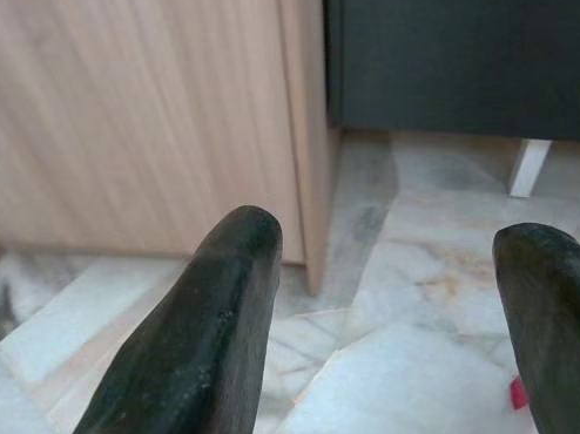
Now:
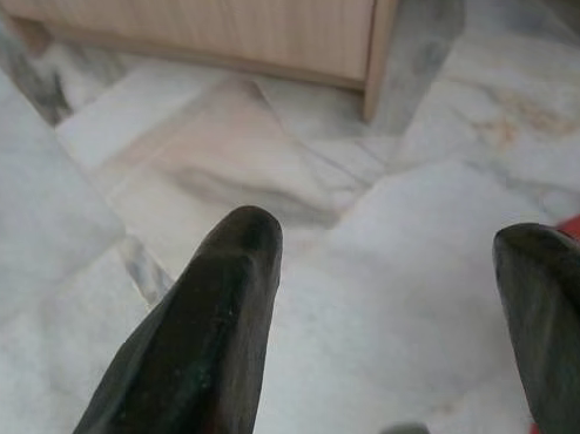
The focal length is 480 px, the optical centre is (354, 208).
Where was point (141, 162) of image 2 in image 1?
[88, 369]
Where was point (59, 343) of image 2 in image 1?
out of view
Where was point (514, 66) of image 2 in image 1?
[448, 220]
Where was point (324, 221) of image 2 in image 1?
[279, 409]
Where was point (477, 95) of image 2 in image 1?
[417, 253]
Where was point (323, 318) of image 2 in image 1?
out of view
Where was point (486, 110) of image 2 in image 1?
[428, 267]
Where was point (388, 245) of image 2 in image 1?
[345, 427]
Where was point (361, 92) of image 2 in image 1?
[303, 266]
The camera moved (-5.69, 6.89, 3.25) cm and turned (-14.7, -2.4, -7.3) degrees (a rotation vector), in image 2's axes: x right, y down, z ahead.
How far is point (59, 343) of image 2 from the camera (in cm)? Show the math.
Same point in image 1: out of view, so can't triangulate
Depth by eye ~ 58.5 cm
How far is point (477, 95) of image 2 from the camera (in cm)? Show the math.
Same point in image 1: (417, 253)
Lens distortion: small
Without the rotation = (417, 253) rotated by (14.7, 2.4, 7.3) degrees = (440, 138)
Parallax in y = 138 - 95 = 43 px
Pixels from centre = 138 - 208 = -70 px
Depth = (focal length * move down - pixels from centre * move ahead) / parallax = (480 * 6.89 - (-70) * 3.25) / 43 = (3307.2 - (-227.5)) / 43 = 3534.7 / 43 = 82.2 cm
